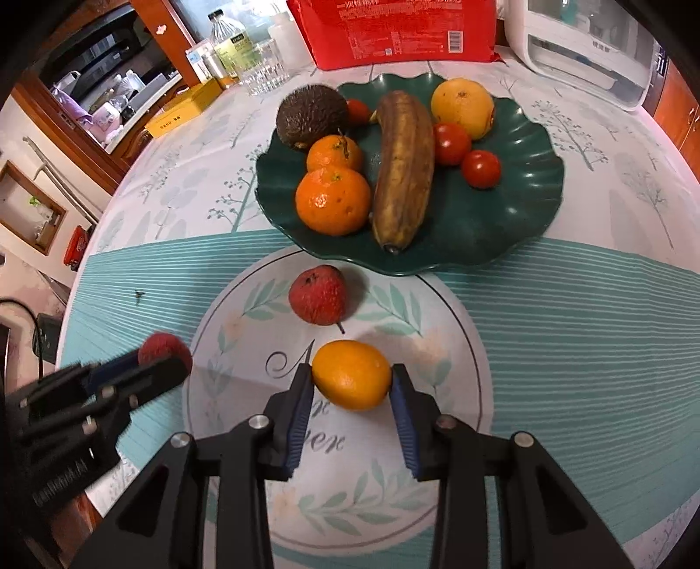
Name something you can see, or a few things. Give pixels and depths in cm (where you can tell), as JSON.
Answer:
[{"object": "yellow-orange citrus", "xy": [463, 107], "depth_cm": 14.7}, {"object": "white appliance", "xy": [581, 48]}, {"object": "small orange fruit", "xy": [351, 374], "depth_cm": 10.6}, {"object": "dark avocado", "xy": [311, 114], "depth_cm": 15.9}, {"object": "dark green scalloped plate", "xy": [525, 219], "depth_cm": 13.0}, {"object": "brown banana", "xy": [404, 166], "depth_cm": 12.8}]

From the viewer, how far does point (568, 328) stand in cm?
12.1

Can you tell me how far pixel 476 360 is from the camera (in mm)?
131

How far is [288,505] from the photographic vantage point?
0.123 meters

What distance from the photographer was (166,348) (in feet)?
0.391

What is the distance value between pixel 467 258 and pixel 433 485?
12.2 centimetres

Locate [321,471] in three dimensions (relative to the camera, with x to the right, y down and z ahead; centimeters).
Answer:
(-1.6, 9.6, 12.8)

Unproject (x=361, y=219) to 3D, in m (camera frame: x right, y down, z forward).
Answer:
(0.006, -0.047, 0.148)

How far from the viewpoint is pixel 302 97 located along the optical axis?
160 mm

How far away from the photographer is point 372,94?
0.215 m

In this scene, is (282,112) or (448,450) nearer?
(448,450)

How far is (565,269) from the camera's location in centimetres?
13.2

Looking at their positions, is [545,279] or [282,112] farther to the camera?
[282,112]

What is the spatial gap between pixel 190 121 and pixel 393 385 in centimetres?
59.2

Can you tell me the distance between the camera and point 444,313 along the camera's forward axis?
144 millimetres

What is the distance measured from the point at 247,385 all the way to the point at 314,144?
17.1 cm

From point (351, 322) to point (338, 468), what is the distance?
0.085m

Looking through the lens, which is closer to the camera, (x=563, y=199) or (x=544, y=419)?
(x=544, y=419)
